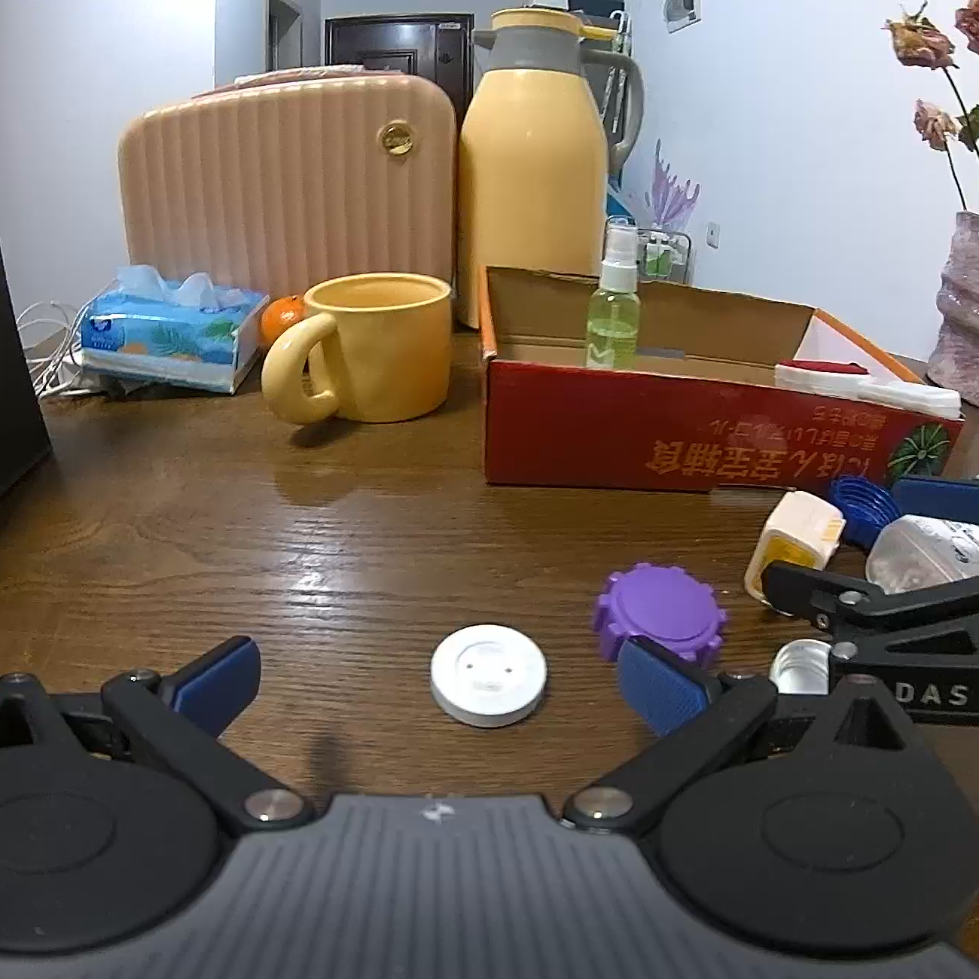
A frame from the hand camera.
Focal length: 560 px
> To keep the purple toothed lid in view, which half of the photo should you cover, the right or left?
left
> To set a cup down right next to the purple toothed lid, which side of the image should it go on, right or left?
right
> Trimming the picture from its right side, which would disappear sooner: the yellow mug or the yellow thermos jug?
the yellow thermos jug
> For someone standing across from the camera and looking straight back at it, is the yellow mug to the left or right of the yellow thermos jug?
right
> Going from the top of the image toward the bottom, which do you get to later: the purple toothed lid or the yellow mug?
the purple toothed lid
